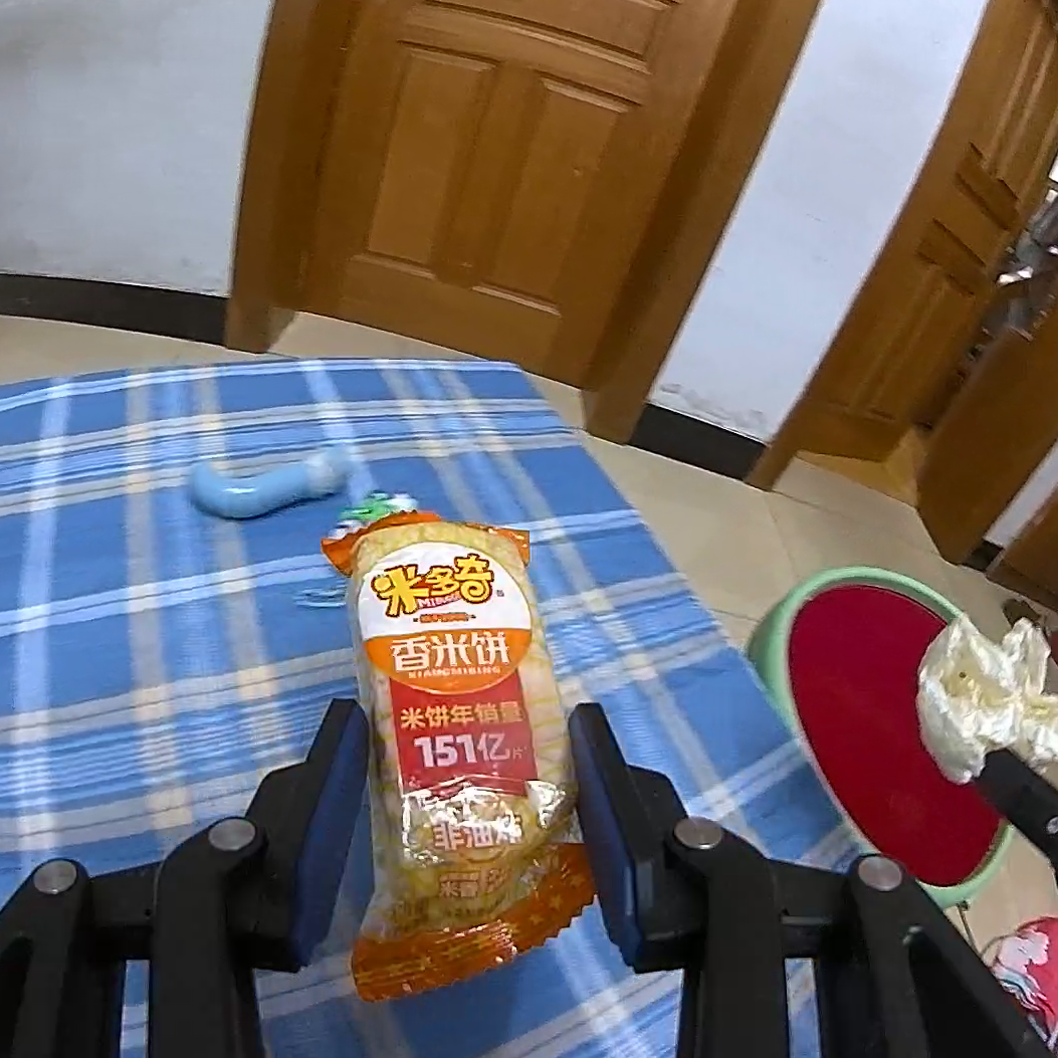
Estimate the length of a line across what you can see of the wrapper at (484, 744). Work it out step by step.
Actual size ≈ 3.6 cm
Opposite edges: (371, 752), (567, 739)
Size in the image = sqrt((567 - 371)^2 + (752 - 739)^2) = 196 px
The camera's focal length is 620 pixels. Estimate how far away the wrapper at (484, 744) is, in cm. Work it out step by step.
Distance from the camera = focal length * actual size / size in the image = 620 * 3.6 / 196 = 11.4 cm
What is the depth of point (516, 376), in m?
0.41
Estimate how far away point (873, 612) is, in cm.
38.8
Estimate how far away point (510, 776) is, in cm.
10.5
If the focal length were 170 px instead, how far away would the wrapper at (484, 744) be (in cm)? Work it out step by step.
Distance from the camera = focal length * actual size / size in the image = 170 * 3.6 / 196 = 3.1 cm
